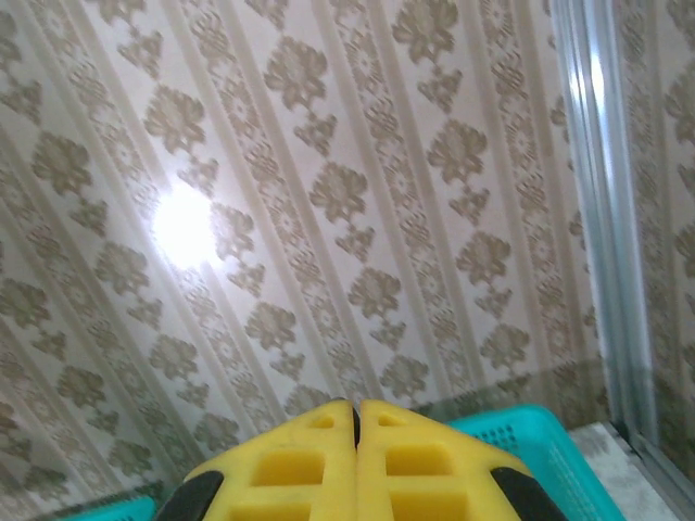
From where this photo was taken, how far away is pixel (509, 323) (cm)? 55.7 cm
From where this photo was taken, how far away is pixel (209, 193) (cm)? 48.6 cm
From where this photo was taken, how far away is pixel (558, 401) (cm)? 60.3 cm
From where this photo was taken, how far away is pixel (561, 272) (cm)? 53.3 cm
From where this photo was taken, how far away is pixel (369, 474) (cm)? 6.3 cm
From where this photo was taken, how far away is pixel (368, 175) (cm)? 48.4 cm
